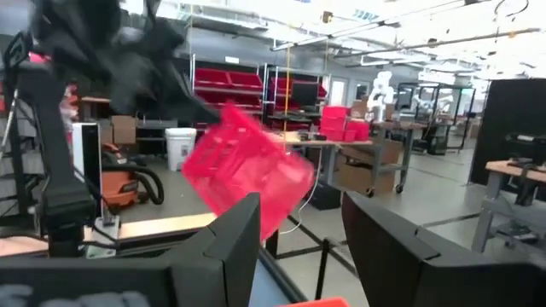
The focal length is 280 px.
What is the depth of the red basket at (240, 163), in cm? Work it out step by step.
Actual size ≈ 12.2 cm
Edges: (215, 212), (273, 139)
Size in pixels = √((273 − 215)² + (212 − 139)²) = 93 px
Depth = focal length × actual size ÷ size in pixels = 280 × 12.2 ÷ 93 = 36.7 cm
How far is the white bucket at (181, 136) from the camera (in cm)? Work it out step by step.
Actual size ≈ 58.6 cm
Edges: (180, 128), (180, 168)
Size in pixels = 168 − 128 = 40 px
Depth = focal length × actual size ÷ size in pixels = 280 × 58.6 ÷ 40 = 410.2 cm
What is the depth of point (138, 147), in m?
3.816
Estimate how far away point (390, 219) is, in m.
0.078
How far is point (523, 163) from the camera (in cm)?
201.4
